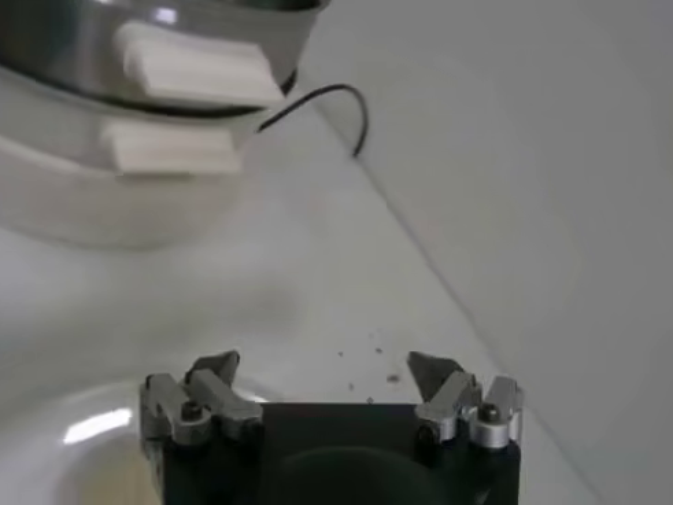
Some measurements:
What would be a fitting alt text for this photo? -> A black and silver gripper above a pale surface beside a rounded container with white handles.
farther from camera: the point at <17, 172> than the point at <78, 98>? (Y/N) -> Y
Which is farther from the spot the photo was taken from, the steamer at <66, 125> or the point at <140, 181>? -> the point at <140, 181>
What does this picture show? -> A robot gripper is held over a white surface with a few dark specks on it, near a rounded metallic and translucent appliance with white handles and a shiny, curved object at the lower left.
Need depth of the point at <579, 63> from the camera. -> approx. 16.8 inches
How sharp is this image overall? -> Soft and slightly blurry
